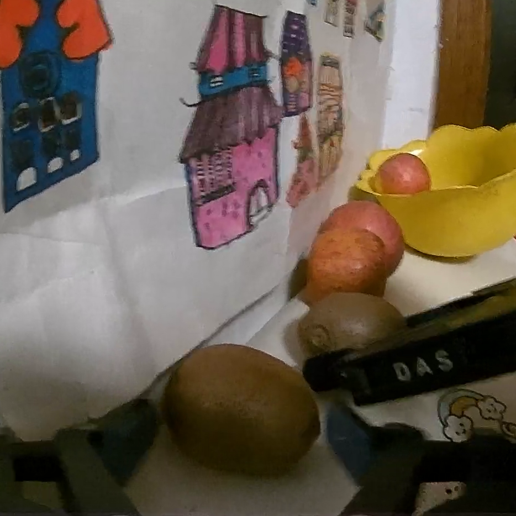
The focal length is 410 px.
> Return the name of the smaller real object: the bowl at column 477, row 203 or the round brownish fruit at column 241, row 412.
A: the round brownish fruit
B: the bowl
A
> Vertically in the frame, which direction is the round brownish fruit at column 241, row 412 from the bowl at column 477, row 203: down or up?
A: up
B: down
B
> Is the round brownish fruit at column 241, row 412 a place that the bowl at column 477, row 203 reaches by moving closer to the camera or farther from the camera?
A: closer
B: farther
A
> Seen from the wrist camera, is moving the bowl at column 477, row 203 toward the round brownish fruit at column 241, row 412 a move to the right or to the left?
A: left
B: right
A
